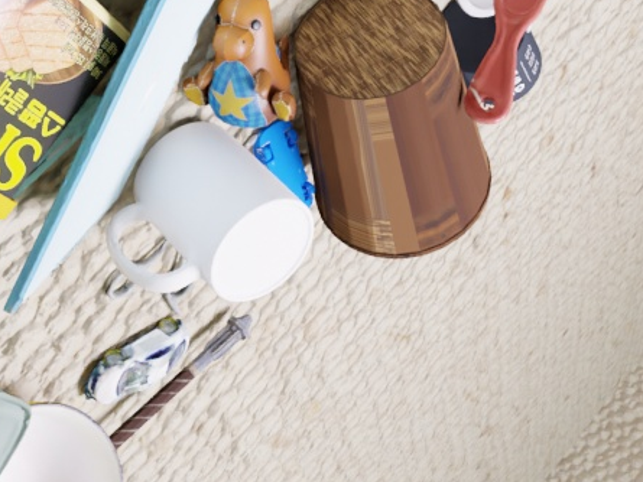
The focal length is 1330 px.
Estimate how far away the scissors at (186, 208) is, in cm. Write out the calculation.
Opposite edges: (220, 126), (220, 297)
True span parallel to the image plane ≈ 11.6 cm
Span in the image = 297 − 126 = 171 px
Depth = focal length × true span / span in the image = 1330 × 11.6 / 171 = 90.2 cm
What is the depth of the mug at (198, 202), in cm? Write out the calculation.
Opposite edges: (144, 156), (283, 284)
True span parallel to the image plane ≈ 11.4 cm
Span in the image = √((283 − 144)² + (284 − 156)²) = 189 px
Depth = focal length × true span / span in the image = 1330 × 11.4 / 189 = 80.2 cm
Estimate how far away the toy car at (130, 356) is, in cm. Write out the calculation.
Opposite edges: (83, 395), (189, 334)
True span parallel to the image plane ≈ 8.6 cm
Span in the image = √((189 − 83)² + (395 − 334)²) = 122 px
Depth = focal length × true span / span in the image = 1330 × 8.6 / 122 = 93.8 cm
